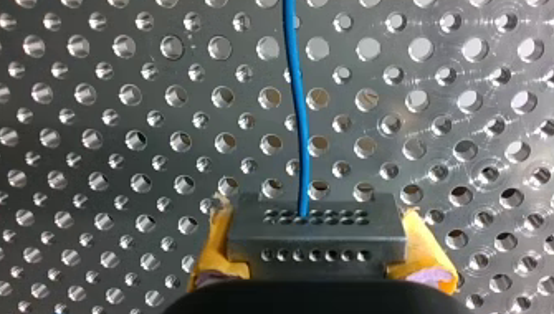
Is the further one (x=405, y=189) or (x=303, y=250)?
(x=405, y=189)

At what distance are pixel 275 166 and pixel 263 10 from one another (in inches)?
2.53

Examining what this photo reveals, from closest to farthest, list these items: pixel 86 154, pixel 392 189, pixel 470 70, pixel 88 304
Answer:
pixel 470 70 → pixel 392 189 → pixel 86 154 → pixel 88 304

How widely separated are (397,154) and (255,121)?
0.06 meters

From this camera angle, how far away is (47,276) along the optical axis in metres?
0.25

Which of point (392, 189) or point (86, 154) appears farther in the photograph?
point (86, 154)

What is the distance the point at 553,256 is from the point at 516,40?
94 mm

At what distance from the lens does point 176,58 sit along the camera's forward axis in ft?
0.68

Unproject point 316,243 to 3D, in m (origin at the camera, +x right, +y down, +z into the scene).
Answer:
(0.009, 0.020, 0.115)

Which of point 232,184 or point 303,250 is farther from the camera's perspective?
point 232,184

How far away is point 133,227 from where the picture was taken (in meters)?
0.24

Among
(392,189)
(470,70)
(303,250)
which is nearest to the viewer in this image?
(303,250)

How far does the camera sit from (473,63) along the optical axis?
0.19 metres

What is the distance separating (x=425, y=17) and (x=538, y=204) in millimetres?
90

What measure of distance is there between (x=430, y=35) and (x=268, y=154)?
81 millimetres

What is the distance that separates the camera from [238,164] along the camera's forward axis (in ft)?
0.71

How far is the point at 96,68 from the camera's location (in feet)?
0.71

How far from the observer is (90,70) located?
8.52 inches

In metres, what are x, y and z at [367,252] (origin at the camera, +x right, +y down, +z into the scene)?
(0.021, 0.022, 0.115)

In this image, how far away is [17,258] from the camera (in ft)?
0.83

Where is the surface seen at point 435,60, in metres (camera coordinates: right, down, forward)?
(0.061, -0.037, 0.190)

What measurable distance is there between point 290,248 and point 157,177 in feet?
0.41

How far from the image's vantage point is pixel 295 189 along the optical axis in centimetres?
21.7
